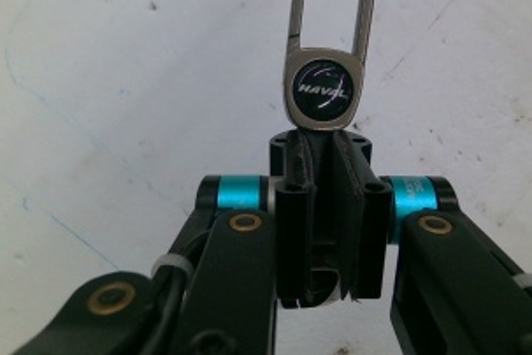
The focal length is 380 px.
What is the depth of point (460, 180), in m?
0.259
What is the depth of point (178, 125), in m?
0.249
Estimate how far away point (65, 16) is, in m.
0.250
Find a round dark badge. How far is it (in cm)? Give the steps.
Location: (322, 86)
Edge pixels: (323, 60), (323, 120)
Apparent size = 120 - 60 = 60 px
Actual size: about 1.8 cm
Depth = focal length * actual size / apparent size = 380 * 1.8 / 60 = 11.4 cm
